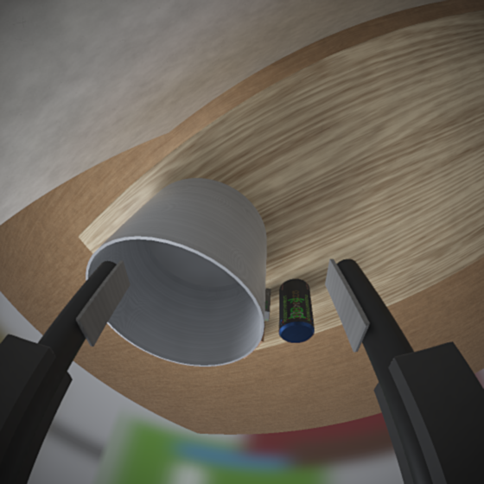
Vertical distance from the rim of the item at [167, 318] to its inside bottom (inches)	8 inches
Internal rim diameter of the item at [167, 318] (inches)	10 inches
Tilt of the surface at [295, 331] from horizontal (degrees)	0°
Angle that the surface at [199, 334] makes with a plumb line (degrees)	1°
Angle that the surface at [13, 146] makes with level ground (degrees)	90°
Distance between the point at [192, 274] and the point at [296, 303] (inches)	9 inches
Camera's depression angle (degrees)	56°
